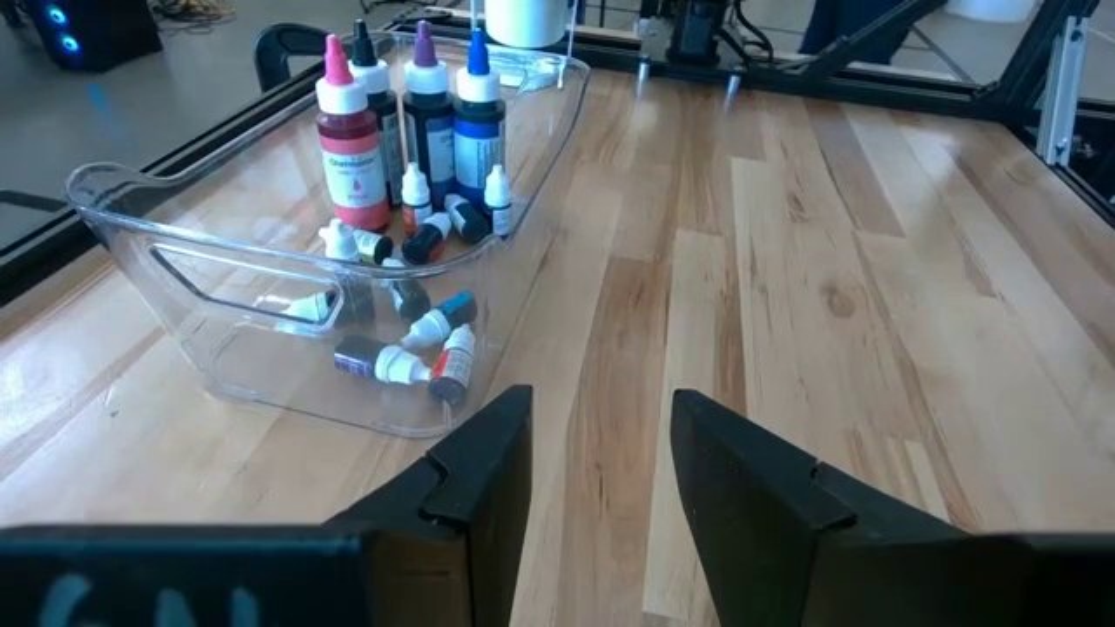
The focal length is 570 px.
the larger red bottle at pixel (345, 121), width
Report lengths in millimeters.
34
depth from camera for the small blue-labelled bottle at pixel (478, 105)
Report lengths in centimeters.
35.6
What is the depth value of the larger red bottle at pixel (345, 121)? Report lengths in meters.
0.331
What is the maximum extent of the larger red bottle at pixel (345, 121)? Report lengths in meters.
0.116
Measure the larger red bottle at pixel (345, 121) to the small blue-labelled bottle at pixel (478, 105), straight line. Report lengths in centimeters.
8.1
